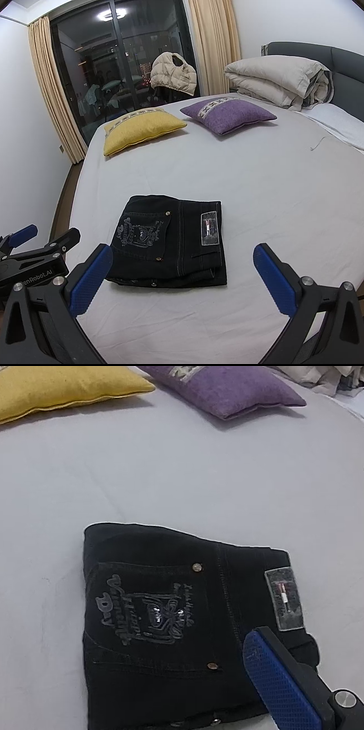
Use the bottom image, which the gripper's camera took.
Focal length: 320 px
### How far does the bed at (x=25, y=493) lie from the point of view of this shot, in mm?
~493 mm

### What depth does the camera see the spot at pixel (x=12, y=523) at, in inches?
~17.5 in

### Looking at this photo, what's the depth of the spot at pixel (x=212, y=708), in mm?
~295 mm

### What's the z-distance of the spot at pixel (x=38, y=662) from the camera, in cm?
~32.1 cm

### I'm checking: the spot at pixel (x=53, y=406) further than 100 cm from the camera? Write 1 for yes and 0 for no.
0

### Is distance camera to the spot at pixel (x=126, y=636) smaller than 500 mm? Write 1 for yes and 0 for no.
1

